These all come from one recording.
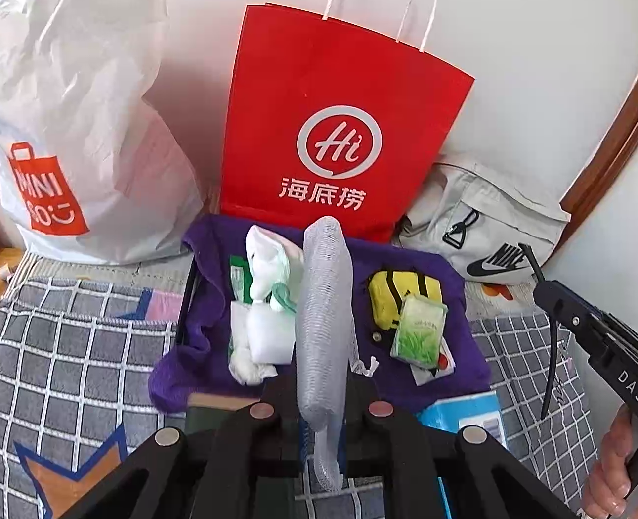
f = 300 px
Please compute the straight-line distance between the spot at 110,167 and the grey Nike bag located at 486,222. 44.5cm.
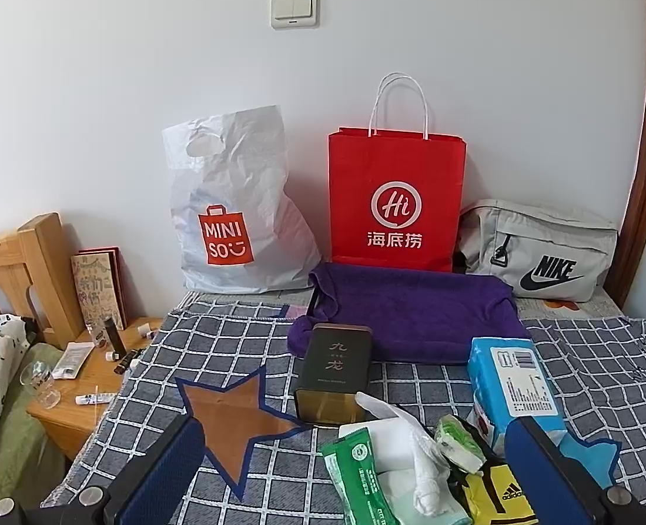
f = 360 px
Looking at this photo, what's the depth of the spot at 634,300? 65.2cm.
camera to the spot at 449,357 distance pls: 46.6cm.
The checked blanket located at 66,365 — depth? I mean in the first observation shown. 20.7cm.
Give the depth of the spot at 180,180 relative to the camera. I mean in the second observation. 55.5cm.
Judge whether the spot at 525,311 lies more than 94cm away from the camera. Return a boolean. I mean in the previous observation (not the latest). False
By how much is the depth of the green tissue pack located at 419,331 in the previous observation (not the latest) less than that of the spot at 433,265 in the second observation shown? 33.7cm.
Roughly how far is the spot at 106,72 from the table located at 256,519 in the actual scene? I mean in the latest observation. 89.3cm.
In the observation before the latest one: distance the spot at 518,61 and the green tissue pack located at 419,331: 43.1cm.
